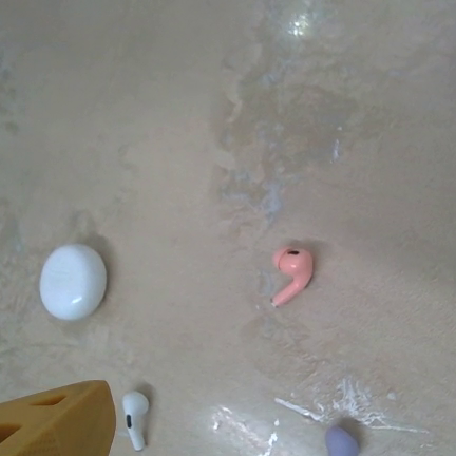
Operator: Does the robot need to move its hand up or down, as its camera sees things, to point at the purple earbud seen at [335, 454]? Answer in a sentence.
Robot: It's down.
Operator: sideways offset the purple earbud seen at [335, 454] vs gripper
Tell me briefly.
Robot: Something like 2.1 centimeters right.
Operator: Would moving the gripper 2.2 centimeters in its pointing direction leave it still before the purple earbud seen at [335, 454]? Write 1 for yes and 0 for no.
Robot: 1
